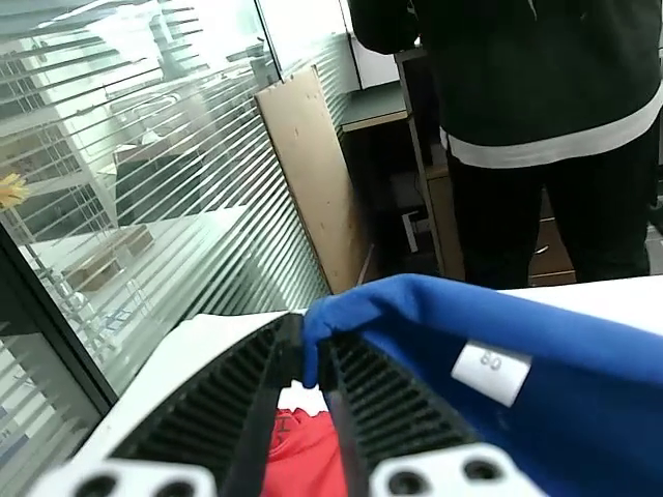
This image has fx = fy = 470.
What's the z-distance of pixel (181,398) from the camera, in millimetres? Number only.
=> 92
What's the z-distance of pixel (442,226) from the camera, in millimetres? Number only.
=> 1422
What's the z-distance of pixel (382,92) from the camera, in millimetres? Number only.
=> 1954
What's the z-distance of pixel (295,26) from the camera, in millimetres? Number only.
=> 1652
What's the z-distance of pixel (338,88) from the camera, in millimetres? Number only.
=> 1925
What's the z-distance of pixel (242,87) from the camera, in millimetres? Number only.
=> 1259
